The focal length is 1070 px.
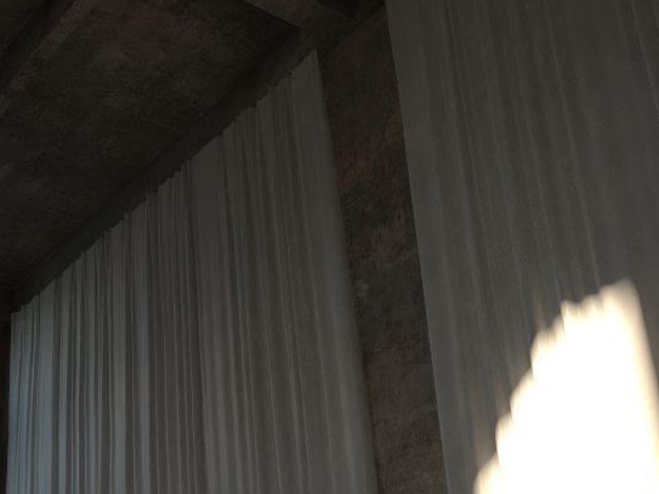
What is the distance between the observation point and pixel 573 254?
8.43 m

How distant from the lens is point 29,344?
16129 mm

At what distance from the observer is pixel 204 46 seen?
506 inches

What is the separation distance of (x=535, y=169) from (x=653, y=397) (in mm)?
2309

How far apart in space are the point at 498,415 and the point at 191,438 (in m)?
4.61

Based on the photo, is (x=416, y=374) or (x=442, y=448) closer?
(x=442, y=448)

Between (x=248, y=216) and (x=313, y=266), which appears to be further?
(x=248, y=216)

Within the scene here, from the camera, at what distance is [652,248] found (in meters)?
7.84

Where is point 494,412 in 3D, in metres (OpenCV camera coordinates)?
(1.33, 1.32, 8.48)

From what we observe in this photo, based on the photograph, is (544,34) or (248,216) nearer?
(544,34)

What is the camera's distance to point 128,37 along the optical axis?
1258 cm

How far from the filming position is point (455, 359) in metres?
9.07

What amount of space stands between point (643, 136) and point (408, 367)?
9.70ft

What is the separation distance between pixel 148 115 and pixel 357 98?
11.7 ft

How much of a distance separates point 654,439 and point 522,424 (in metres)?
1.20

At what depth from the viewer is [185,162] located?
46.1ft

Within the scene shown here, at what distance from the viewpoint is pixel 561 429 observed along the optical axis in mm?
8051

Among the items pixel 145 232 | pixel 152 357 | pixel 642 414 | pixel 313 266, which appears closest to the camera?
pixel 642 414

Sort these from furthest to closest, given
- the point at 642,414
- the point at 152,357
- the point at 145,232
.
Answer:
the point at 145,232, the point at 152,357, the point at 642,414

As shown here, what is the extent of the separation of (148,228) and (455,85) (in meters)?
5.50

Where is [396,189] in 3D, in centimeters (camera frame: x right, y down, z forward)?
(65, -54, 1056)

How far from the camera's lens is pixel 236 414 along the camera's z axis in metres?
11.4

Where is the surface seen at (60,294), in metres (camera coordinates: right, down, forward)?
(-3.98, 0.70, 15.72)
